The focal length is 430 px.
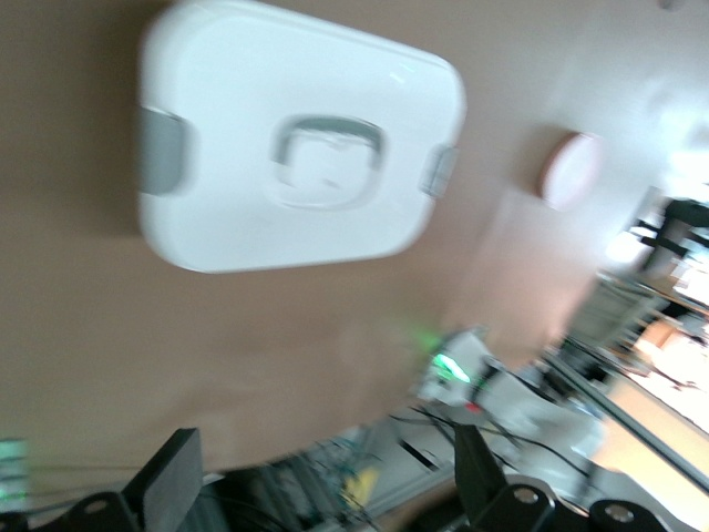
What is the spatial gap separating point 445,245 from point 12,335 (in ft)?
2.343

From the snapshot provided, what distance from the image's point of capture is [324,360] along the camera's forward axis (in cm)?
86.4

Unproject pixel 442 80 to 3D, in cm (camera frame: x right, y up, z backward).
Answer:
(9.5, 21.4, -48.0)

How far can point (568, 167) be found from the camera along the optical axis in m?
0.963

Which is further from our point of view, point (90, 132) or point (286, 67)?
point (90, 132)

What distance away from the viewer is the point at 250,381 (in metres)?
0.774

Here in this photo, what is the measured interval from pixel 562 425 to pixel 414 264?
50.9 centimetres

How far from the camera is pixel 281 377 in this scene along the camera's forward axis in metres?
0.816

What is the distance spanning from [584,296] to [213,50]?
1575 millimetres

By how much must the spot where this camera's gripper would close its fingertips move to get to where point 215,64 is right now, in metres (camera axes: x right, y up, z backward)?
(-0.099, 0.220, -0.162)

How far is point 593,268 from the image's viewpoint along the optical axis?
145.1 cm

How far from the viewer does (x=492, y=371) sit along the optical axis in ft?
3.471

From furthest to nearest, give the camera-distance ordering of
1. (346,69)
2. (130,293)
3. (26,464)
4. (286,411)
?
(286,411), (26,464), (130,293), (346,69)

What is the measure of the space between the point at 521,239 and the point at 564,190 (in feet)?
0.493

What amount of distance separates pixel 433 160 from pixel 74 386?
56.6 centimetres

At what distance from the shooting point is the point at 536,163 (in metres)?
0.911

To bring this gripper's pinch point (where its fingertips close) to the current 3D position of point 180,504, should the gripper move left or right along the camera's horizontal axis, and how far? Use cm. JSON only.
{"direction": "left", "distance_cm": 4.5}

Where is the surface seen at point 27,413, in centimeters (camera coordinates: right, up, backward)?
(-43.6, -18.8, -56.1)

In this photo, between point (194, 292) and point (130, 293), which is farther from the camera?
point (194, 292)

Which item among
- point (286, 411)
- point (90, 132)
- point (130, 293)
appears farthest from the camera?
point (286, 411)

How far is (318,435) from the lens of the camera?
1.012 metres

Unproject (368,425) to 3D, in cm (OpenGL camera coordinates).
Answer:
(2.7, -41.0, -114.1)

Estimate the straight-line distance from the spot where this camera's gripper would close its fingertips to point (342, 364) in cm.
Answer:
75.8

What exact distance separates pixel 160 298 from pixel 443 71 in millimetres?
459

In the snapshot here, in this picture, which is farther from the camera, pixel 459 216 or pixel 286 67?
pixel 459 216

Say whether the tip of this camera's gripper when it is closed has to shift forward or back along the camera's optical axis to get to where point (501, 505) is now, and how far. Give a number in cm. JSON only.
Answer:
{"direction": "back", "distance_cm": 6.4}

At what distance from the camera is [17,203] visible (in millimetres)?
430
